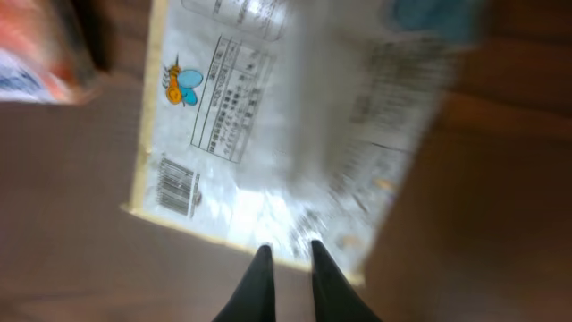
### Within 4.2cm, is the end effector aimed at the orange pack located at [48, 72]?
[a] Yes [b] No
b

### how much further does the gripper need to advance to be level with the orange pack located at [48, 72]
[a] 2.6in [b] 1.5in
b

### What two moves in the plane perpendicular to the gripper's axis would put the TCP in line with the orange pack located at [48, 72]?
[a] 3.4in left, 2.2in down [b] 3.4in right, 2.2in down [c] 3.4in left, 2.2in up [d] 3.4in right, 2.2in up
c

